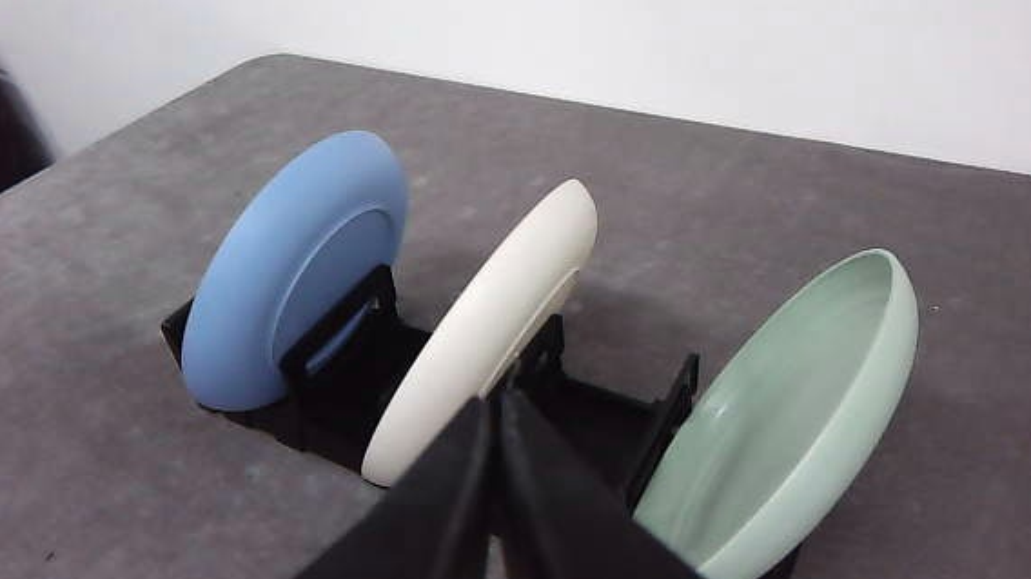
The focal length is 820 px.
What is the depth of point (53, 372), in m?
0.642
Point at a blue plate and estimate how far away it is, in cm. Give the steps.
Location: (325, 220)
Endpoints: (191, 391), (389, 149)
Apparent size = √((389 - 191)² + (391 - 149)²) = 313 px
Actual size ≈ 18.6 cm
Depth = focal length × actual size / apparent size = 820 × 18.6 / 313 = 48.7 cm
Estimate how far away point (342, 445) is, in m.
0.516
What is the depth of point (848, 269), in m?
0.419
